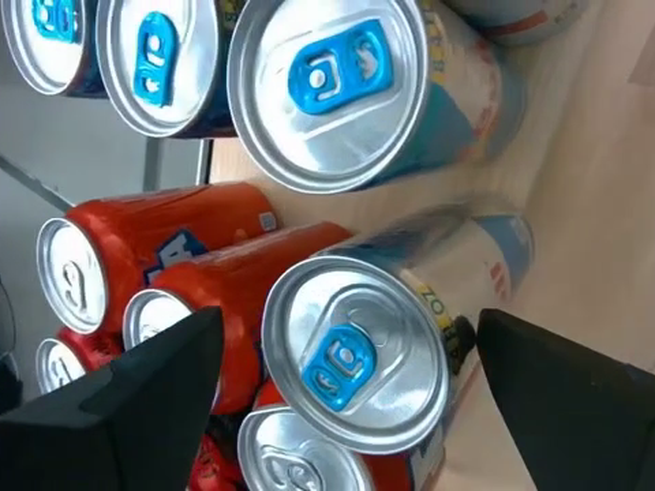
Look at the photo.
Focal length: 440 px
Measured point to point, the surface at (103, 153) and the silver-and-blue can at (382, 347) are 1971 mm apart.
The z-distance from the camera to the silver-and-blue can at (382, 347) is 105 mm.
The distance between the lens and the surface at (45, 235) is 197 mm.
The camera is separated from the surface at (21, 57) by 156 mm.
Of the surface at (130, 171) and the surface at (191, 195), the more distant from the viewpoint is the surface at (130, 171).
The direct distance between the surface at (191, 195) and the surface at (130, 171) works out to 1670 mm.
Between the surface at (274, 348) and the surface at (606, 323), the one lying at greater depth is the surface at (606, 323).
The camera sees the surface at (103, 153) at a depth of 1788 mm.
